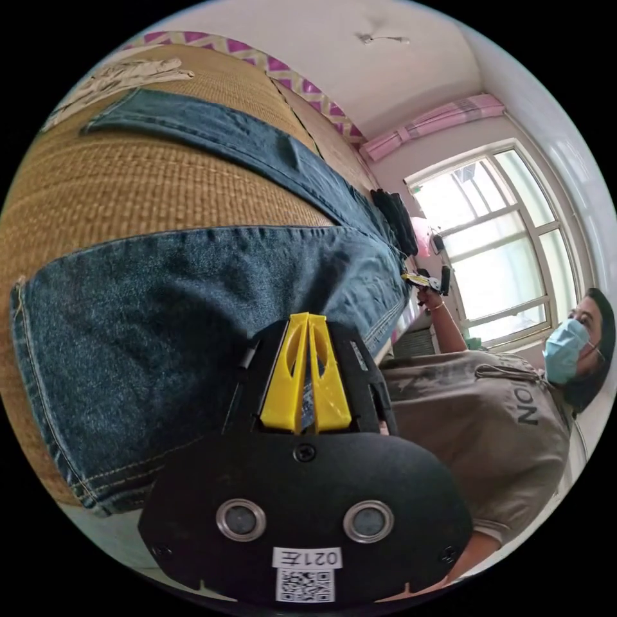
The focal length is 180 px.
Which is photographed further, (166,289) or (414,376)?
(414,376)

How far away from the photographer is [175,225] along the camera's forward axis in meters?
0.165

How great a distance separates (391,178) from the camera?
242.6cm

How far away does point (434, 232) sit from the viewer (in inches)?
94.66

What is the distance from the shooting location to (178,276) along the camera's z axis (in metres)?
0.157

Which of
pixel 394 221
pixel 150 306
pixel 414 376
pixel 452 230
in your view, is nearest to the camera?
pixel 150 306

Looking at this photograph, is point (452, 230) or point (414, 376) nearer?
point (414, 376)

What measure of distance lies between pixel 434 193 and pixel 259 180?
3458mm

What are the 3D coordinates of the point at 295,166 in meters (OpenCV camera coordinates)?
(-0.043, -0.405, 0.397)

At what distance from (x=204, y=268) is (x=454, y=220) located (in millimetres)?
3519

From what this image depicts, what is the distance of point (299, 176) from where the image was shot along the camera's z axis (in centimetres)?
39.7

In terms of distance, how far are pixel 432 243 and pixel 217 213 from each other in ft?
9.850

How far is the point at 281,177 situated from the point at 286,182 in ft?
0.057

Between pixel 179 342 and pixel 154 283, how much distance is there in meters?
0.064

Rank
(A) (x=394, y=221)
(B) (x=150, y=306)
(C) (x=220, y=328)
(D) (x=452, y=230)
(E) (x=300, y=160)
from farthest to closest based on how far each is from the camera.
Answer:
1. (D) (x=452, y=230)
2. (A) (x=394, y=221)
3. (E) (x=300, y=160)
4. (C) (x=220, y=328)
5. (B) (x=150, y=306)

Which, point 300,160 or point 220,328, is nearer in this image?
point 220,328

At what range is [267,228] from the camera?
0.271 meters

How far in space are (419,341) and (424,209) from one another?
221.3cm

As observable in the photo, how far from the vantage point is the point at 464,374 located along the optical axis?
0.512m

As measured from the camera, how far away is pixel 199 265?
0.585 feet

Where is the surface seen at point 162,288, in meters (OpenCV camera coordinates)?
(-0.147, -0.026, 0.143)

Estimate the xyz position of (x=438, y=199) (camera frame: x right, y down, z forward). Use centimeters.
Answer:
(215.7, -195.2, 224.0)

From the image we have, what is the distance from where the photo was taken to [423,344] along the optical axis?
2407 mm
